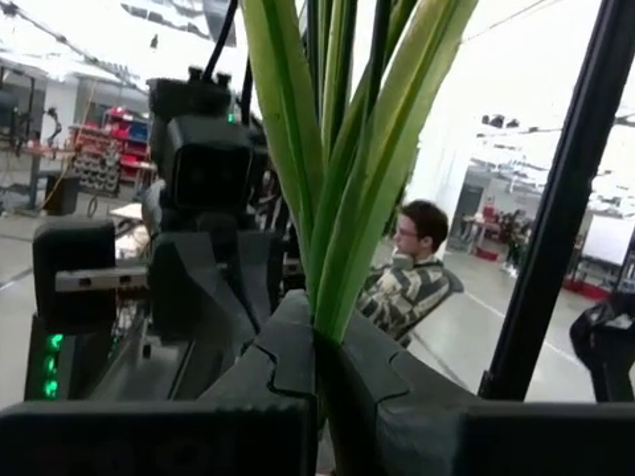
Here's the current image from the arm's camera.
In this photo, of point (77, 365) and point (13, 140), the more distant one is point (13, 140).
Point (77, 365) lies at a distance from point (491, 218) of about fourteen feet.
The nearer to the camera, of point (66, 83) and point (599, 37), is point (599, 37).
